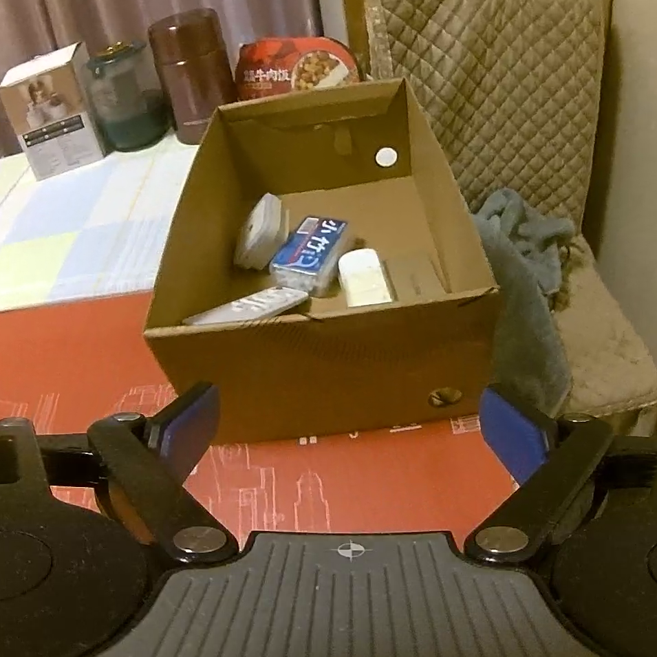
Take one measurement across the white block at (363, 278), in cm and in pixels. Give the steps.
Actual size ≈ 4.3 cm
Edges: (339, 285), (386, 273)
Size in pixels = √((386 - 339)² + (285 - 273)²) = 49 px
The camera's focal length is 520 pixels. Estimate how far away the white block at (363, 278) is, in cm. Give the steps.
Depth = focal length × actual size / size in pixels = 520 × 4.3 / 49 = 45.6 cm
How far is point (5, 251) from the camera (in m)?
0.615
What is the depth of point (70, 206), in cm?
67.9
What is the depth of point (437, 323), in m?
0.297
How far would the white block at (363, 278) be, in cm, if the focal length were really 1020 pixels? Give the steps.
Depth = focal length × actual size / size in pixels = 1020 × 4.3 / 49 = 89.5 cm
